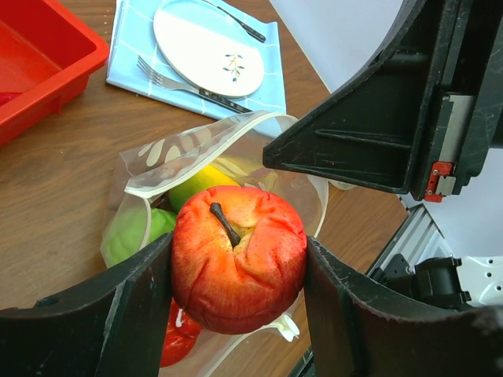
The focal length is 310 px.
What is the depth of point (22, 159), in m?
0.33
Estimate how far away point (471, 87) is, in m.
0.12
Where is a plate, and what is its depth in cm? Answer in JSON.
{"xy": [207, 47], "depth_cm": 53.1}
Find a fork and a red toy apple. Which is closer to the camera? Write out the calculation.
Fork: pixel (158, 78), depth ≈ 45.5 cm
Red toy apple: pixel (240, 241), depth ≈ 12.2 cm
Compare the depths: 12.2 < 45.5
Closer: red toy apple
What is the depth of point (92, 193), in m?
0.35
